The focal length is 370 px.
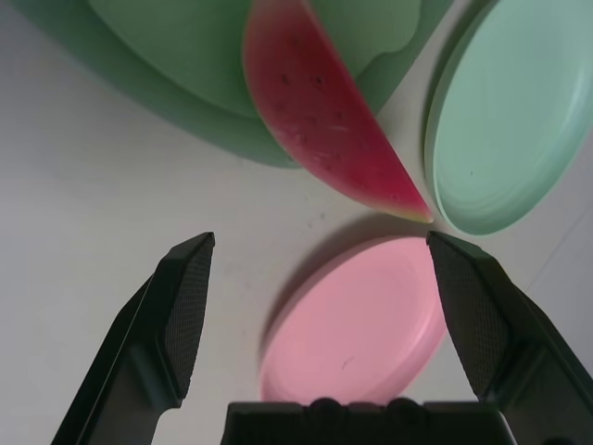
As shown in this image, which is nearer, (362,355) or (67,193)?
(67,193)

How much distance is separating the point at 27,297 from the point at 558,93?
0.370m

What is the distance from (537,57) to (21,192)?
31.9 cm

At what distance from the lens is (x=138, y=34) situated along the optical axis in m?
0.152

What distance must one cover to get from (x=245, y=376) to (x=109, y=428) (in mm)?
212

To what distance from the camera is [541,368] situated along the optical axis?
74 millimetres

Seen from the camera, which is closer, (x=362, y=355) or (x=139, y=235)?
(x=139, y=235)

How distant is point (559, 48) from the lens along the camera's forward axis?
0.254 meters

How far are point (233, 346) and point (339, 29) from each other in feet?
0.669

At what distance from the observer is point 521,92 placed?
255mm

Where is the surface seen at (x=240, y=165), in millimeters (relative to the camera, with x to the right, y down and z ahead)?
(-27, -30, 196)

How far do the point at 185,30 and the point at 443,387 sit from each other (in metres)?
0.413

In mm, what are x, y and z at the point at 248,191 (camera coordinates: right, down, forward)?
(-24, -17, 204)

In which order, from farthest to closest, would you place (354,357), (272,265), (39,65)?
(354,357) > (272,265) > (39,65)

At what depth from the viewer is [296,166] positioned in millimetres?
211

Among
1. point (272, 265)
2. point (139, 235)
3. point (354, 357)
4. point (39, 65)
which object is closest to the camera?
point (39, 65)

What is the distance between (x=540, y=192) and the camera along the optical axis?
0.308 meters

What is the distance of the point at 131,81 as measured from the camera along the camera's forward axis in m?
0.158

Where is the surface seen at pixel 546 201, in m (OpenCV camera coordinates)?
(0.238, -0.019, 0.338)

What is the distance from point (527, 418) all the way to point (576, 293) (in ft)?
1.582

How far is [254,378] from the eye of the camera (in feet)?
0.883

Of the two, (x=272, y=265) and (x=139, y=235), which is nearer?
(x=139, y=235)

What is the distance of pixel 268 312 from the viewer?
9.79 inches
